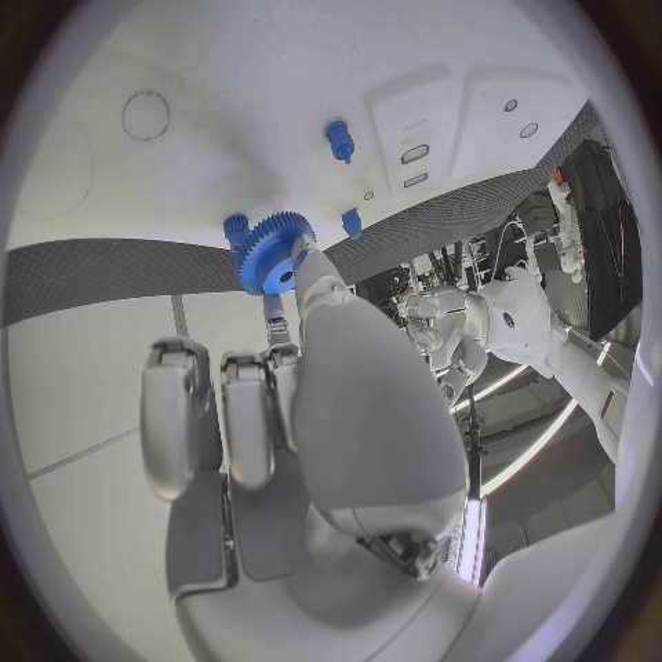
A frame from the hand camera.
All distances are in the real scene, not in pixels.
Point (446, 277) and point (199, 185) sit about 79.6cm from each other.
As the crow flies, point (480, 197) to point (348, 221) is 25.6cm.
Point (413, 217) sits 26.1cm from the camera.
